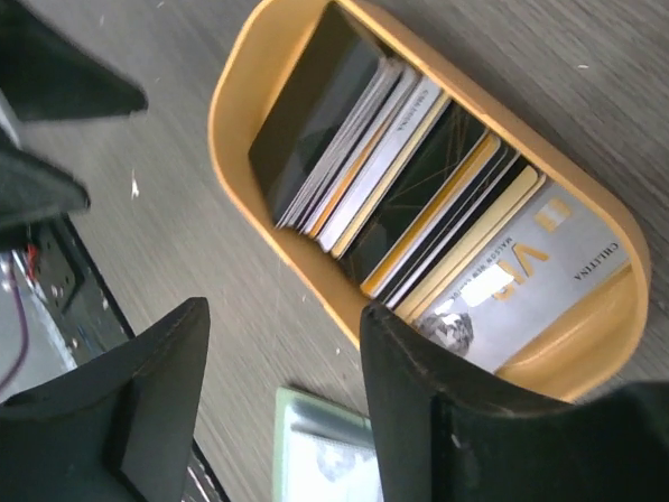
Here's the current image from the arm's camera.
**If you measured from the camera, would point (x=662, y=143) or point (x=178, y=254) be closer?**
Point (x=662, y=143).

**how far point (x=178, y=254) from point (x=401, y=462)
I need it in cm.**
27.1 cm.

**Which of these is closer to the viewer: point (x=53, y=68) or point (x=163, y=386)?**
Point (x=163, y=386).

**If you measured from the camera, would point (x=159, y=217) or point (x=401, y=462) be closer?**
Point (x=401, y=462).

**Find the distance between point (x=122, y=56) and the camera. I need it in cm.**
32.5 cm.

